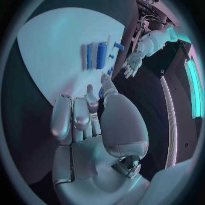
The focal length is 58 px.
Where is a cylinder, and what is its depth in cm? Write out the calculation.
Pixel: (102, 55)
Endpoints: (99, 68), (103, 43)
Size in pixels = sqrt((103 - 99)**2 + (68 - 43)**2) = 25 px
Real size ~ 6.4 cm
Distance from the camera = focal length * real size / size in pixels = 58 * 6.4 / 25 = 14.8 cm
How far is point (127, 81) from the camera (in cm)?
112.2
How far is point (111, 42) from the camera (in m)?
0.187
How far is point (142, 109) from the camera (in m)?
0.924
